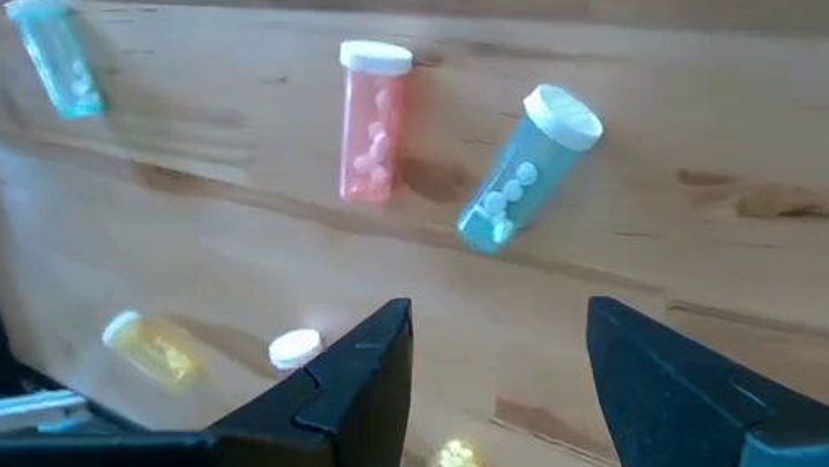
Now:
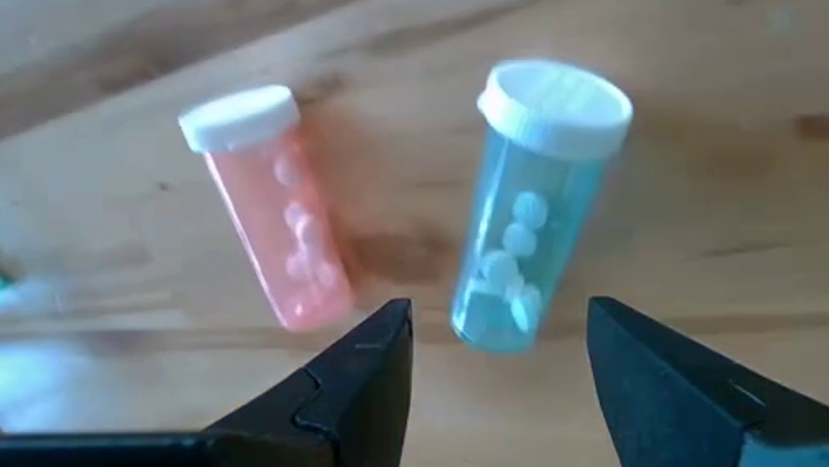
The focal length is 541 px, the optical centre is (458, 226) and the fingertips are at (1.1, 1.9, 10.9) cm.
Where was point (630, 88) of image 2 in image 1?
[605, 121]
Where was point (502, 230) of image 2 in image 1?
[506, 181]
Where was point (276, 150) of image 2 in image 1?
[384, 84]
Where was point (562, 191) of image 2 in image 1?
[549, 162]
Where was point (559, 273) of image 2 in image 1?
[527, 216]
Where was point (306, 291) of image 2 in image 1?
[362, 180]
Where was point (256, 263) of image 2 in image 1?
[344, 153]
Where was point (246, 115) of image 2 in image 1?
[381, 57]
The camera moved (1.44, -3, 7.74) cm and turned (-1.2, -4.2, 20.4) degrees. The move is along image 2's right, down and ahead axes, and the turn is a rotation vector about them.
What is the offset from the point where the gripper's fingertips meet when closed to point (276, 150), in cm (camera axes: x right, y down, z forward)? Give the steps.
In image 1: (384, 84)
Lens distortion: small
Corrected for the turn = (384, 84) rotated by (1.2, 4.2, -20.4) degrees = (377, 101)
Shift in x = 377 − 276 = 101 px
Pixels from centre = 377 − 458 = -81 px
Depth = (focal length × move right − pixels from centre × move ahead) ÷ shift = (541 × 1.44 − (-81) × 7.74) ÷ 101 = (779.04 − (-626.94)) ÷ 101 = 1405.98 ÷ 101 = 13.9 cm
Right of the camera = (x − centre x) × depth ÷ focal length = (276 − 458) × 13.9 ÷ 541 = -4.7 cm
Down from the camera = (y − centre y) × depth ÷ focal length = (150 − 226) × 13.9 ÷ 541 = -2.0 cm
From the fingertips = (right, down, depth) − fingertips = (-4.7, -2.0, 13.9) − (1.1, 1.9, 10.9) = (-5.8, -3.9, 3.0) cm
Between the fingers? no
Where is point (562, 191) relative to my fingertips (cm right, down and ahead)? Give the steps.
In image 1: (549, 162)
Lens distortion: small
Corrected for the turn = (549, 162) rotated by (1.2, 4.2, -20.4) degrees = (559, 115)
Shift in y = 115 − 191 = -76 px
Pixels from centre = 115 − 226 = -111 px
Depth = (focal length × move down − pixels from centre × move ahead) ÷ shift = (541 × (-3) − (-111) × 7.74) ÷ (-76) = (-1623 − (-859.14)) ÷ (-76) = -763.86 ÷ (-76) = 10.1 cm
Right of the camera = (x − centre x) × depth ÷ focal length = (562 − 458) × 10.1 ÷ 541 = 1.9 cm
Down from the camera = (y − centre y) × depth ÷ focal length = (191 − 226) × 10.1 ÷ 541 = -0.7 cm
From the fingertips = (right, down, depth) − fingertips = (1.9, -0.7, 10.1) − (1.1, 1.9, 10.9) = (0.8, -2.6, -0.8) cm
Between the fingers? no
